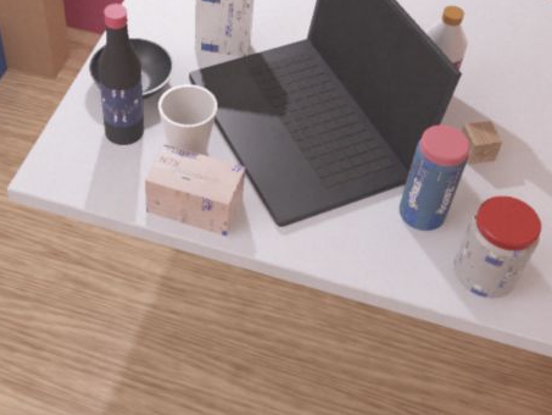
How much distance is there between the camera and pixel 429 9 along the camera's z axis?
152.4 cm

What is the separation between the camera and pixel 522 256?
109.0cm

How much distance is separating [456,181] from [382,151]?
0.567 ft

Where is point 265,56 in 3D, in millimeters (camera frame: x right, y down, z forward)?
(-17, -244, 1400)

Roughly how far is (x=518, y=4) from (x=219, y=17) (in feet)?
1.817

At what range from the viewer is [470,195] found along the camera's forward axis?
4.169 feet

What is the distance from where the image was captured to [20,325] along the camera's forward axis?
209.4cm

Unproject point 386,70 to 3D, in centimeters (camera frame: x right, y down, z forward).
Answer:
(15.9, -19.7, 125.3)

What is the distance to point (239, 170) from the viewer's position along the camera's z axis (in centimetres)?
117.1

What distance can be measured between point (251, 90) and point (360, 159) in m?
0.207

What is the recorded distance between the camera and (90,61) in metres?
1.322

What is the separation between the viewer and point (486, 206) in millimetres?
1104

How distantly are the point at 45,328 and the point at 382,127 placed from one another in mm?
1145

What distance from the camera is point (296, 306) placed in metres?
2.197

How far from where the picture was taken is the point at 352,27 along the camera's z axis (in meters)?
1.303

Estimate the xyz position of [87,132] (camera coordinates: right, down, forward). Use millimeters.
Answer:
(-284, -112, 1285)
